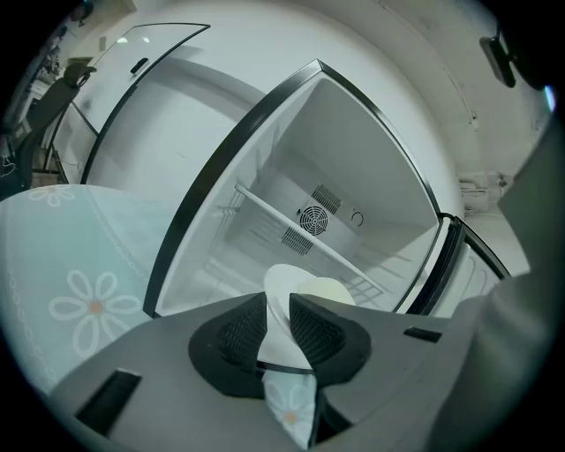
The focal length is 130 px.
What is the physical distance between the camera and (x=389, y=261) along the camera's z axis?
0.864 ft

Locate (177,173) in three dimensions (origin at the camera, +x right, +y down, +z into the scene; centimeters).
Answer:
(-41.1, -20.4, 41.7)

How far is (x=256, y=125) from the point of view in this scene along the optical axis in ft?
0.386

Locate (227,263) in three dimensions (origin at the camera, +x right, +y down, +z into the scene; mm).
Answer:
(-150, 101, 337)

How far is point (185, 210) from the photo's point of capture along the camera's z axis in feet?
0.392

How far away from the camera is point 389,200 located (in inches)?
10.26

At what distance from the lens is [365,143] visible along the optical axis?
18.4cm

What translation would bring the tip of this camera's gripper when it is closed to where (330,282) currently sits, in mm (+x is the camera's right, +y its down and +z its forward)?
(50, 16, 40)

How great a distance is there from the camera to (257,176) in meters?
0.230

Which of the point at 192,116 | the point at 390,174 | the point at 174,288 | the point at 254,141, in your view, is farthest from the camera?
the point at 192,116

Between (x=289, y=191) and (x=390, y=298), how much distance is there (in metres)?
0.344

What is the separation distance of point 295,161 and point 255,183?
136mm

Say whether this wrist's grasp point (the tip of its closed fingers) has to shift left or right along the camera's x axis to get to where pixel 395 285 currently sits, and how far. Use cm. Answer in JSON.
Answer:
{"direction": "right", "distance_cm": 23.2}

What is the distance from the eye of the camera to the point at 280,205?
1.114 ft

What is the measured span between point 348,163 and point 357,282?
293 millimetres

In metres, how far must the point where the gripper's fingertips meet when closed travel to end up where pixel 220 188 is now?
0.115

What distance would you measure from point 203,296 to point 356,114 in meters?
0.397

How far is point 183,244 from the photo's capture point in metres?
0.124

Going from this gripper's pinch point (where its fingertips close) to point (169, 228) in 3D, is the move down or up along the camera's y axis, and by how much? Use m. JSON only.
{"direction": "up", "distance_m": 0.051}

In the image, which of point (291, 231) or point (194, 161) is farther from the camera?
point (194, 161)

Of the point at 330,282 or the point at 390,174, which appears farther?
the point at 390,174

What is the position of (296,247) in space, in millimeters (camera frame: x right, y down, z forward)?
(36, 60, 365)

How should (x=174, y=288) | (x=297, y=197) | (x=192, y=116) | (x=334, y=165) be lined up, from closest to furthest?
(x=174, y=288) → (x=334, y=165) → (x=297, y=197) → (x=192, y=116)

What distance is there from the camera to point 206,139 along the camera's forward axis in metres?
0.416

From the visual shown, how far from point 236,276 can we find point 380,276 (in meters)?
0.367

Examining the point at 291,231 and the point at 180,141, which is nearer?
the point at 291,231

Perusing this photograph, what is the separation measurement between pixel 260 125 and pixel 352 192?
30.7 cm
